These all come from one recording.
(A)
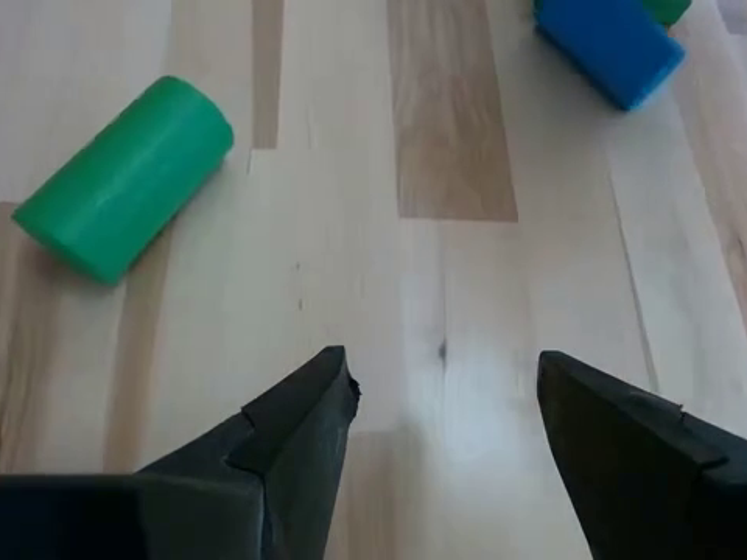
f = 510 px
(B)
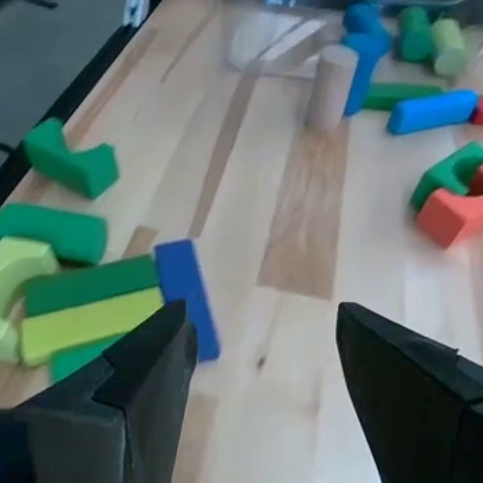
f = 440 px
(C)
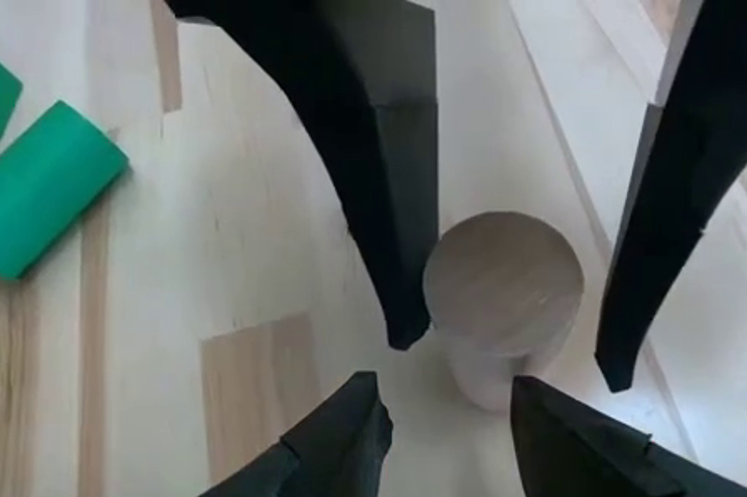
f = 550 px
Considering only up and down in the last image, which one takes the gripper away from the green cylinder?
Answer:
down
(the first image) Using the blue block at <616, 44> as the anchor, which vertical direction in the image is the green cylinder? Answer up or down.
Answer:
down
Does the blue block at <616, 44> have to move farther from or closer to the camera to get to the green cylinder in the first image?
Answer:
closer
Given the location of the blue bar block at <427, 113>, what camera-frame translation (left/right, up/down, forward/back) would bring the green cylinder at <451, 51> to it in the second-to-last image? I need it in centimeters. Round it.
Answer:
4 left, 7 down, 4 back
